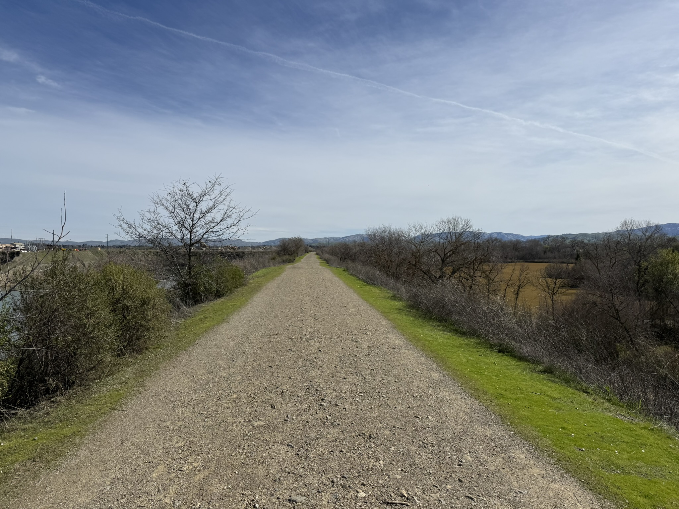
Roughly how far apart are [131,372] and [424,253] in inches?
836

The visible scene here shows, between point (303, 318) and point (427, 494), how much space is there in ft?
30.6

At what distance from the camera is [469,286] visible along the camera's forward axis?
21.5 meters

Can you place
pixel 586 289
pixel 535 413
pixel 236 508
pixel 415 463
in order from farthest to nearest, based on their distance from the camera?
pixel 586 289
pixel 535 413
pixel 415 463
pixel 236 508

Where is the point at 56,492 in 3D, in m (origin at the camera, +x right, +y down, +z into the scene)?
(-2.73, 2.30, 3.70)

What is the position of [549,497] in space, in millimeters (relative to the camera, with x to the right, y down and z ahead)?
(2018, 2337, 3686)

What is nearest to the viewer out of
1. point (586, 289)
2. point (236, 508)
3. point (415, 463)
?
point (236, 508)

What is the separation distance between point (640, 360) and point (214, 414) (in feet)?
50.2

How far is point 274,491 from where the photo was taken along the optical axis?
3.72 m

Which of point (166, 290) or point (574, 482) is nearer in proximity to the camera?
point (574, 482)

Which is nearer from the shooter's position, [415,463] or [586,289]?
[415,463]

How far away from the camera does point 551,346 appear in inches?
405

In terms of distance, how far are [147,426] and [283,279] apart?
22277 mm

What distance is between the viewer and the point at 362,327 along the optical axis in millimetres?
11617

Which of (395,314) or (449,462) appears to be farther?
(395,314)

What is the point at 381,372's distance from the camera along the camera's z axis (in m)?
7.51

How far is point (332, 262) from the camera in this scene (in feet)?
187

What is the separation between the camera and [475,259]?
23.5m

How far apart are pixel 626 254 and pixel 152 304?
144 ft

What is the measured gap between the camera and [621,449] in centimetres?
473

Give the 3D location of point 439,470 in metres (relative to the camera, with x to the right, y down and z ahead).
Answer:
(1.07, 2.32, 4.10)

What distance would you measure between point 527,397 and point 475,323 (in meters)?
5.72

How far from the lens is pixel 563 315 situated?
22.6 metres
